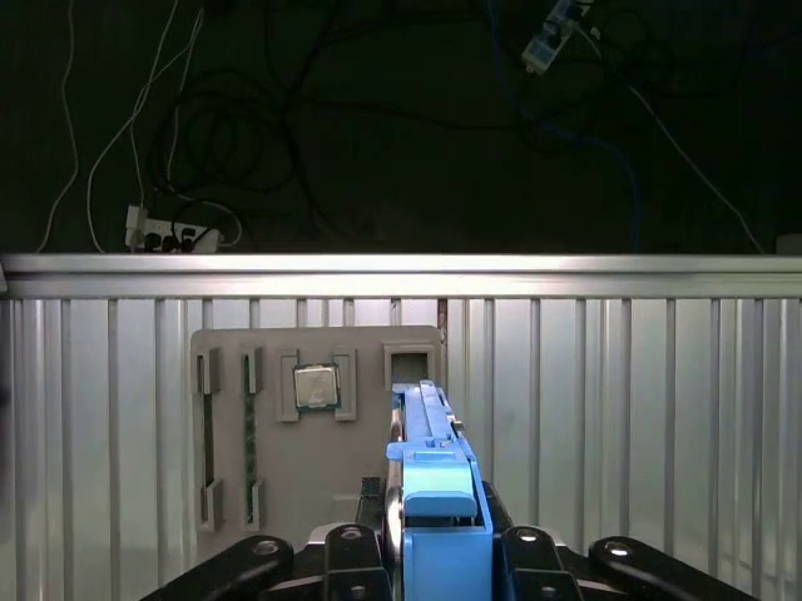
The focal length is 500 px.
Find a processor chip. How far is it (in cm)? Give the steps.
Pixel: (316, 382)
Endpoints: (315, 364), (318, 409)
Size in pixels = sqrt((318 - 315)**2 + (409 - 364)**2) = 45 px
Physical size ~ 3.7 cm
Distance from the camera = focal length * physical size / size in pixels = 500 * 3.7 / 45 = 41.1 cm
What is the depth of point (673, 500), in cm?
43.1
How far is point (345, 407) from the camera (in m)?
0.405
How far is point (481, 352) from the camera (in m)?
0.425
